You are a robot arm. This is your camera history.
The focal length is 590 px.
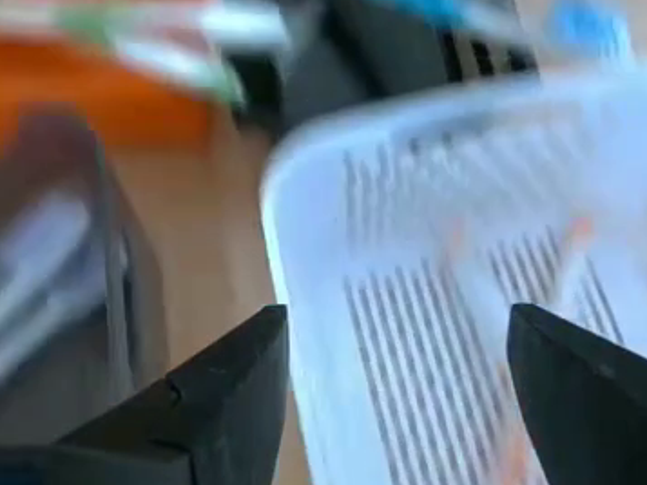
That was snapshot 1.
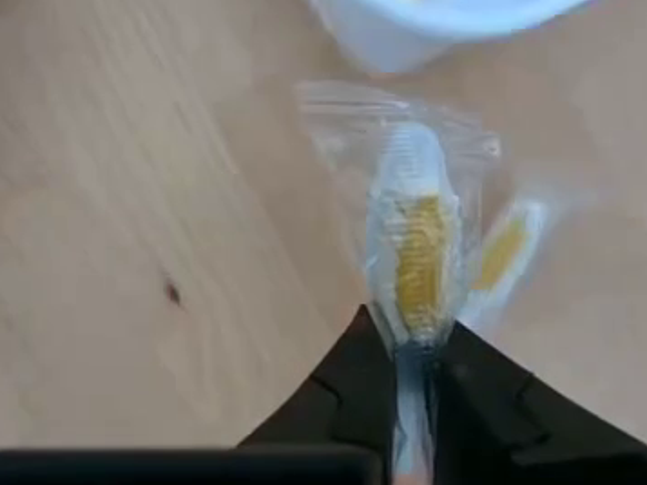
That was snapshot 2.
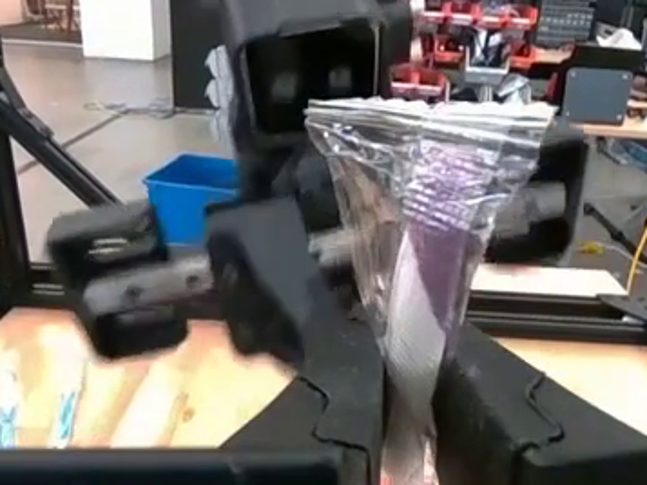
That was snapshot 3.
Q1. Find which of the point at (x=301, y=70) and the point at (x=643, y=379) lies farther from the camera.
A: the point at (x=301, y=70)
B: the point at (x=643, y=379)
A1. B

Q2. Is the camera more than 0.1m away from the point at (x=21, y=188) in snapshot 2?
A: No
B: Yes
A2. B

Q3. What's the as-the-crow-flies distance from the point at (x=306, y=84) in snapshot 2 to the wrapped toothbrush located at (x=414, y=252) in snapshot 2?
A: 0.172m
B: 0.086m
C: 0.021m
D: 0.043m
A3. B

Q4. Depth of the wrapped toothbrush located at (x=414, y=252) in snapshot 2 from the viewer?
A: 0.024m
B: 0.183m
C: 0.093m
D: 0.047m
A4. C

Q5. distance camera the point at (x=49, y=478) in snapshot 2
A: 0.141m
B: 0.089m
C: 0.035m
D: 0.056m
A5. C

